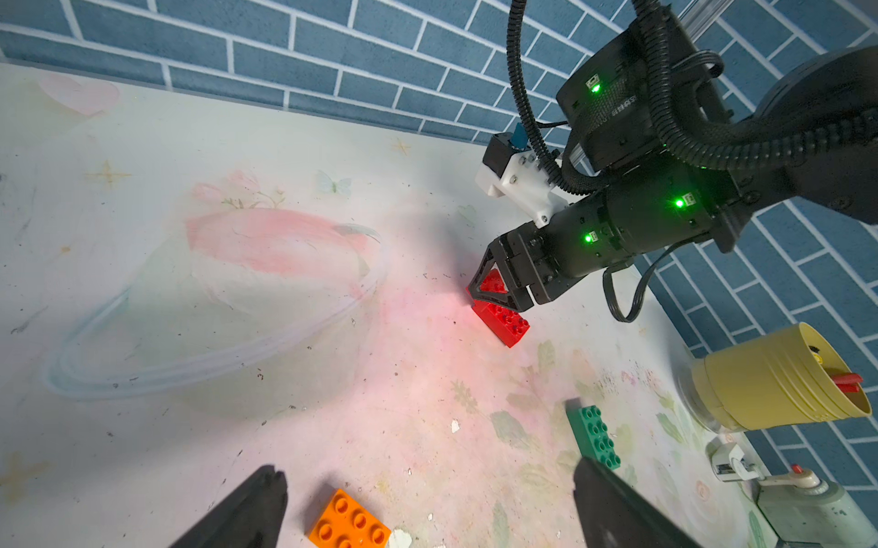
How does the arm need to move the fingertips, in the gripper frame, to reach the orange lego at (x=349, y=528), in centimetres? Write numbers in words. Left: five centimetres, down: fourteen centimetres and forward: six centimetres
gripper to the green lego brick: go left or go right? Right
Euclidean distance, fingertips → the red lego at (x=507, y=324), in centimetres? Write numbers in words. Twenty-seven centimetres
